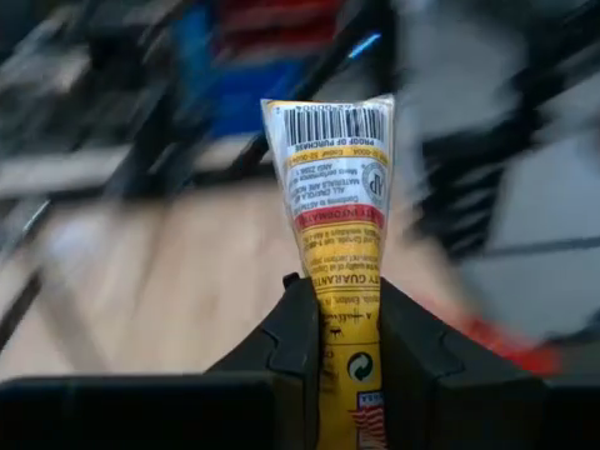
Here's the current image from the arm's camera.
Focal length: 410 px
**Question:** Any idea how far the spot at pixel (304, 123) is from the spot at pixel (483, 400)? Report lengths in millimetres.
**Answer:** Approx. 75 mm.

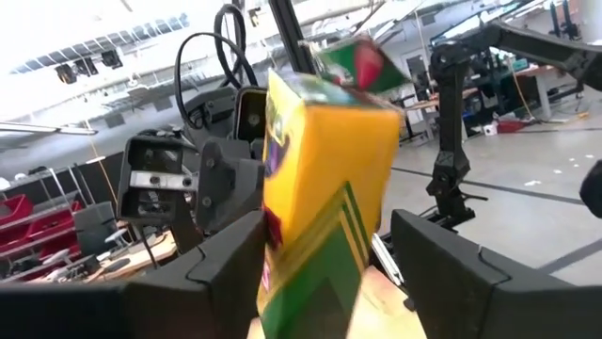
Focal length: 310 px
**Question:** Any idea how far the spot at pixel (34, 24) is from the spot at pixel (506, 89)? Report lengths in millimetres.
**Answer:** Approx. 6423 mm.

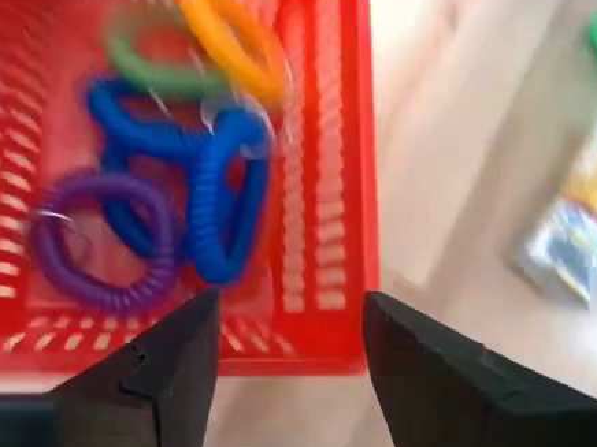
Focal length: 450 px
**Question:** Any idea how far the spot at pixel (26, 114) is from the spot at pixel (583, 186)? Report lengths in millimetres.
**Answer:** Approx. 233 mm.

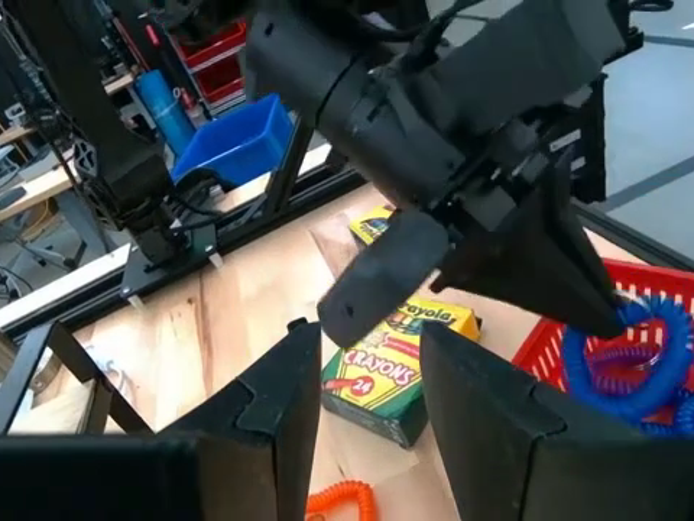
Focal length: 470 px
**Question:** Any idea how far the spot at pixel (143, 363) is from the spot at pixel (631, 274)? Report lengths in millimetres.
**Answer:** Approx. 411 mm.

